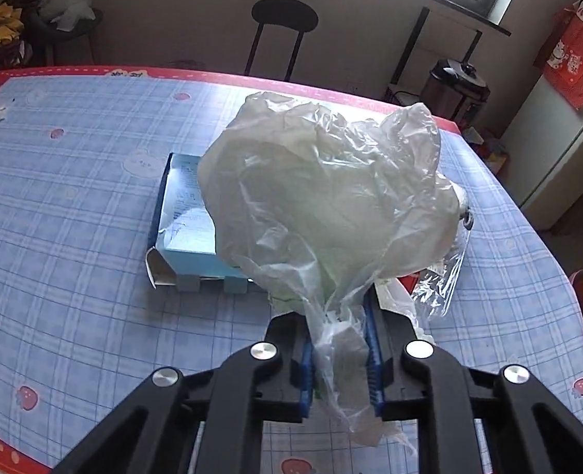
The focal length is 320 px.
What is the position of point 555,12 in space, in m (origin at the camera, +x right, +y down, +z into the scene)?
(1.365, -1.192, 0.917)

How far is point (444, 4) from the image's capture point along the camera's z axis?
103.1cm

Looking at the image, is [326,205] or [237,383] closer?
[237,383]

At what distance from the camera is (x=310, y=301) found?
9.5 centimetres

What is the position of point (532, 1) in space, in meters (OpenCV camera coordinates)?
(1.185, -1.201, 0.923)

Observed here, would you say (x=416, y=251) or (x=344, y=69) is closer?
(x=416, y=251)

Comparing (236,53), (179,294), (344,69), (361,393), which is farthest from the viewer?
(344,69)

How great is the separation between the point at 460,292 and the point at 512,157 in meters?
1.626

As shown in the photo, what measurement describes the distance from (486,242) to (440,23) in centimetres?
128.6

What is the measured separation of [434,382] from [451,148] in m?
0.587

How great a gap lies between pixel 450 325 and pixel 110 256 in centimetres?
37.7

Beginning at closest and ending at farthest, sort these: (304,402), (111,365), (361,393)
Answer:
(304,402)
(361,393)
(111,365)

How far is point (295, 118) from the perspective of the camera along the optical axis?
0.335 feet

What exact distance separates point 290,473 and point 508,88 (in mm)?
2015

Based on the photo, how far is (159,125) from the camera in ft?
1.415

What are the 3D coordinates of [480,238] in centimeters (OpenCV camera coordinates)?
(27.6, 0.6, 40.9)

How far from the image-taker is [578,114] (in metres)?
0.976

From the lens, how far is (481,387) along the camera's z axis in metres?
0.062

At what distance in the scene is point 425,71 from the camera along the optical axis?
1.337m

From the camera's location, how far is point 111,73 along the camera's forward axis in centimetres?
50.0

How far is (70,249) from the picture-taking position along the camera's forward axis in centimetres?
29.1

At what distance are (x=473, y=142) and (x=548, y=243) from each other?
3.354ft

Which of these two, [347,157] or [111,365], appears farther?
[111,365]
